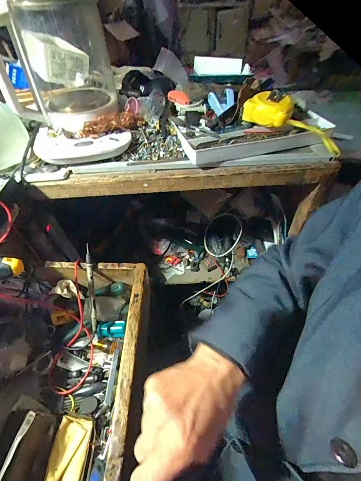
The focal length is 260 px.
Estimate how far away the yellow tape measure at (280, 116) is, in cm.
46.4
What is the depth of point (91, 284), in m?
0.432
